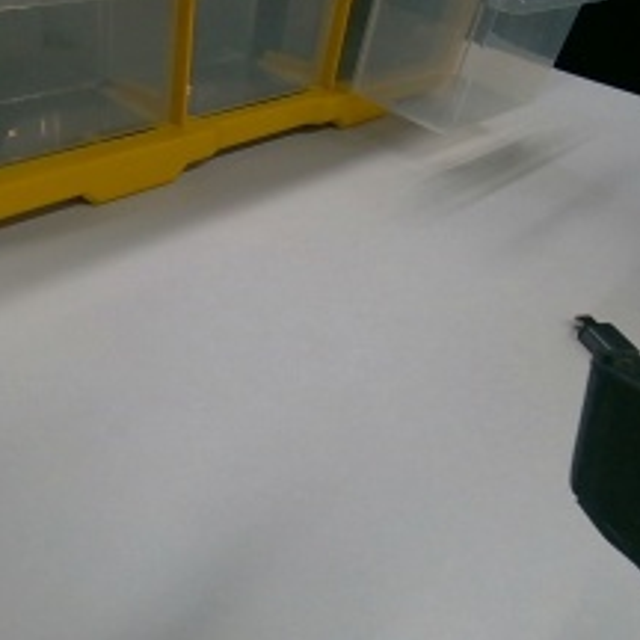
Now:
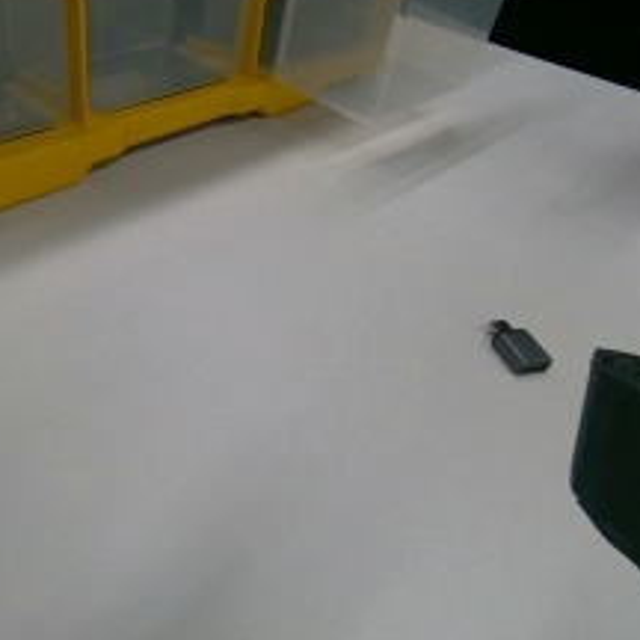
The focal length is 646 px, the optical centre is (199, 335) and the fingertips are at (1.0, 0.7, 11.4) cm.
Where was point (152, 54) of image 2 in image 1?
[233, 67]
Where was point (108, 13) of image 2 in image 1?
[206, 24]
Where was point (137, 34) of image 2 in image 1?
[222, 47]
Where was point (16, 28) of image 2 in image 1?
[115, 37]
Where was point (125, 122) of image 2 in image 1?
[217, 126]
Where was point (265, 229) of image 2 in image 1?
[351, 228]
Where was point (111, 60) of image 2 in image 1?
[199, 70]
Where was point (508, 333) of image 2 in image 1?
[594, 327]
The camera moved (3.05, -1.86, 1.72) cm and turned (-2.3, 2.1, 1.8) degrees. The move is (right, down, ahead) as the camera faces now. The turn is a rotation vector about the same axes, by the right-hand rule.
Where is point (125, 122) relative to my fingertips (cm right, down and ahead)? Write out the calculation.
Match in image 1: (217, 126)
Lens distortion: small
With the camera's turn undone = (217, 126) rotated by (2.3, -2.1, -1.8) degrees = (186, 97)
Parallax in x = 186 − 125 = 61 px
Pixels from centre = 186 − 199 = -13 px
Depth = (focal length × move right − pixels from centre × move ahead) / parallax = (646 × 3.05 − (-13) × 1.72) / 61 = (1970.3 − (-22.36)) / 61 = 1992.66 / 61 = 32.7 cm
Right of the camera = (x − centre x) × depth / focal length = (125 − 199) × 32.7 / 646 = -3.7 cm
Down from the camera = (y − centre y) × depth / focal length = (122 − 335) × 32.7 / 646 = -10.8 cm
From the fingertips = (right, down, depth) − fingertips = (-3.7, -10.8, 32.7) − (1.0, 0.7, 11.4) = (-4.7, -11.5, 21.3) cm
Between the fingers? no
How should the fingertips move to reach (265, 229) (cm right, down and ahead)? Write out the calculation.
Match in image 1: (351, 228)
Lens distortion: small
With the camera's turn undone = (351, 228) rotated by (2.3, -2.1, -1.8) degrees = (323, 198)
Parallax in x = 323 − 265 = 58 px
Pixels from centre = 323 − 199 = 124 px
Depth = (focal length × move right − pixels from centre × move ahead) / parallax = (646 × 3.05 − 124 × 1.72) / 58 = (1970.3 − 213.28) / 58 = 1757.02 / 58 = 30.3 cm
Right of the camera = (x − centre x) × depth / focal length = (265 − 199) × 30.3 / 646 = 3.1 cm
Down from the camera = (y − centre y) × depth / focal length = (229 − 335) × 30.3 / 646 = -5.0 cm
From the fingertips = (right, down, depth) − fingertips = (3.1, -5.0, 30.3) − (1.0, 0.7, 11.4) = (2.1, -5.7, 18.9) cm
Between the fingers? no
